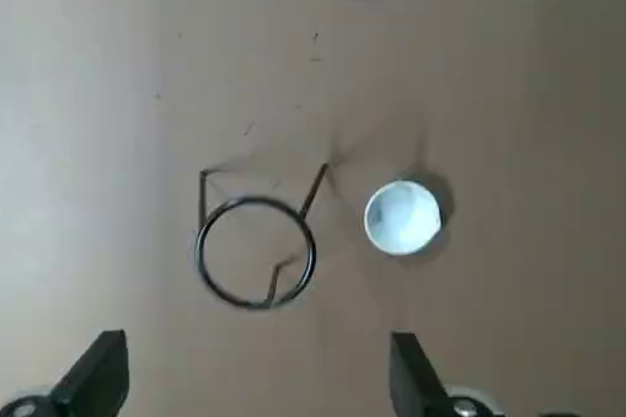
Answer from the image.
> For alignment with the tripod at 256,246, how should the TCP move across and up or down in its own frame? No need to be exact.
left 0.02 m, then down 0.05 m
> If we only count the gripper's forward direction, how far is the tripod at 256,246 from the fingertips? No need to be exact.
0.29 m
